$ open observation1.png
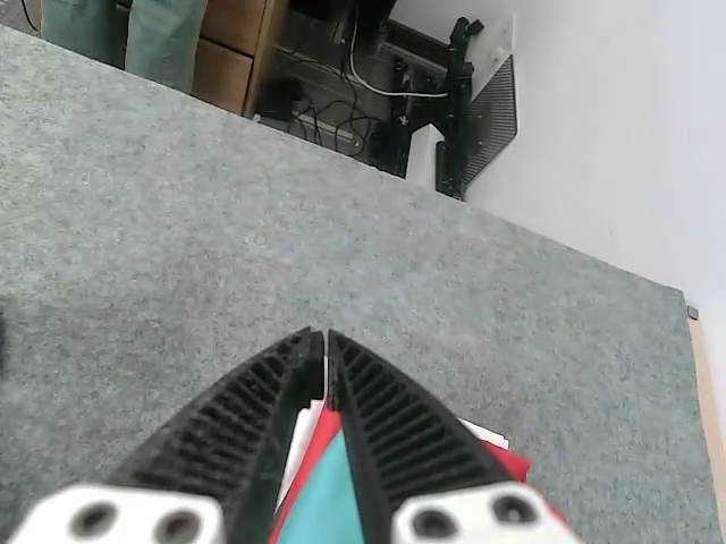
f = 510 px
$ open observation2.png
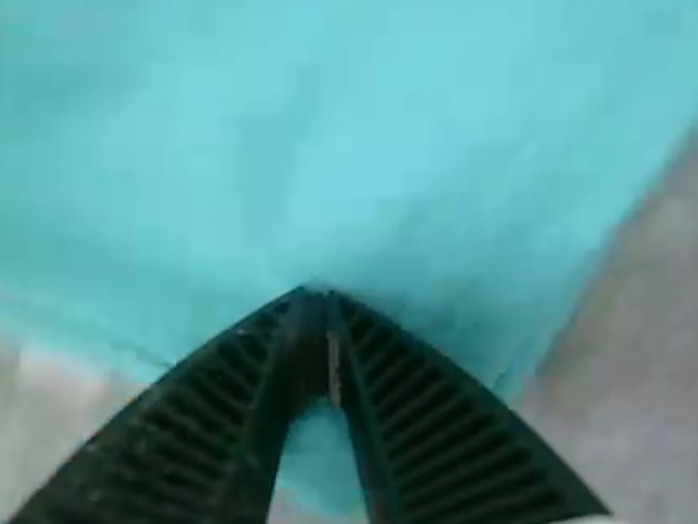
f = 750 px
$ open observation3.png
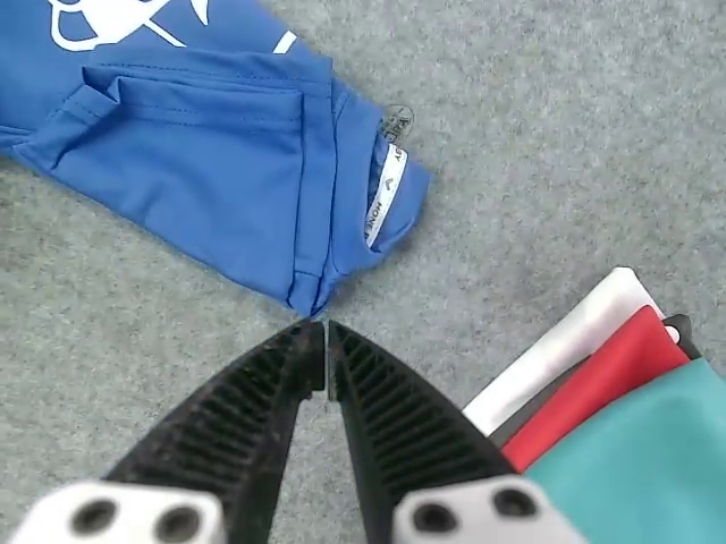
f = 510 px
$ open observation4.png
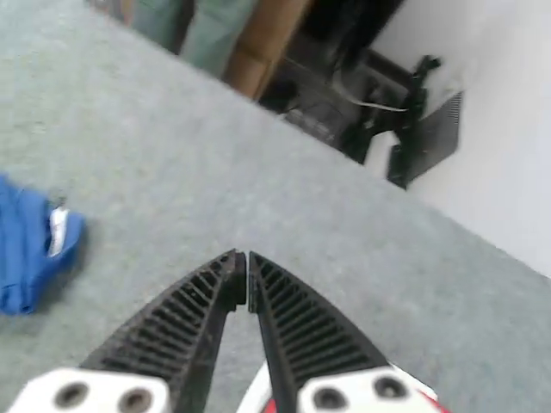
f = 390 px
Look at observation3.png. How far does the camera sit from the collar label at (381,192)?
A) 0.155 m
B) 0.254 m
B
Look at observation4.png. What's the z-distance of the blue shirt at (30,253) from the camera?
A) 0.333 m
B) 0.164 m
A
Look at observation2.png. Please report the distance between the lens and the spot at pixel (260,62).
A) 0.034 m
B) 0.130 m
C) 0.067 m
B
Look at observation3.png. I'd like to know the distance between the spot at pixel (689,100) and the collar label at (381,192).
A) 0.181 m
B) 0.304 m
A
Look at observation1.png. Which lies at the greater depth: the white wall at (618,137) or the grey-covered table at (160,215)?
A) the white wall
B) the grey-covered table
A
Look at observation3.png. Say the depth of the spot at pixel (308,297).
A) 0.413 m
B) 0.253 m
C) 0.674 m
B
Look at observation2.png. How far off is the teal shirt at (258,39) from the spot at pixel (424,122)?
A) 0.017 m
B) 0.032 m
B
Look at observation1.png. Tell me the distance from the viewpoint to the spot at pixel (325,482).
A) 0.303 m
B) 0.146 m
A
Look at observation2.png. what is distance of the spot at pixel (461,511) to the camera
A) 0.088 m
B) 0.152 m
A
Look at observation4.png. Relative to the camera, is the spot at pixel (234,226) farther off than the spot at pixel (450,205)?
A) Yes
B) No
B
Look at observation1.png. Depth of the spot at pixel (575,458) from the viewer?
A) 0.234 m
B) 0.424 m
B
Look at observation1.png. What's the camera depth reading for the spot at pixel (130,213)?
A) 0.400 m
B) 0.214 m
A
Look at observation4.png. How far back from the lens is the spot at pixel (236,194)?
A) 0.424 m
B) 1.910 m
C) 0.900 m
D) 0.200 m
A
